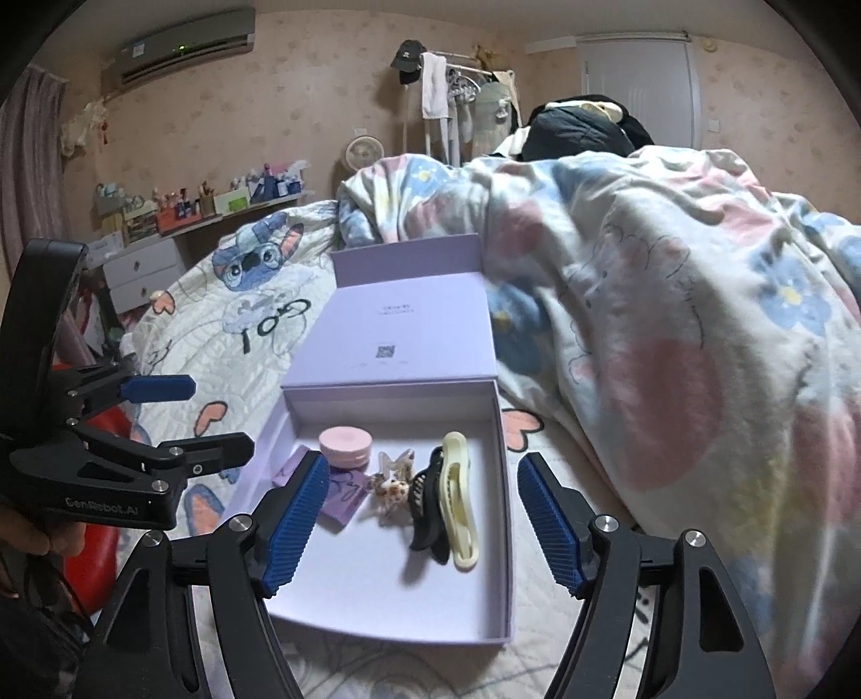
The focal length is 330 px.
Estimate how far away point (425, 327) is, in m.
0.369
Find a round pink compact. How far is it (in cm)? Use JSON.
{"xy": [345, 447], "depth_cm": 28.8}
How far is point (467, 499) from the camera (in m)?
0.234
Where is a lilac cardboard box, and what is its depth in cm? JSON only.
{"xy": [396, 360], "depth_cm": 33.4}
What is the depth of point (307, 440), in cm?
34.1
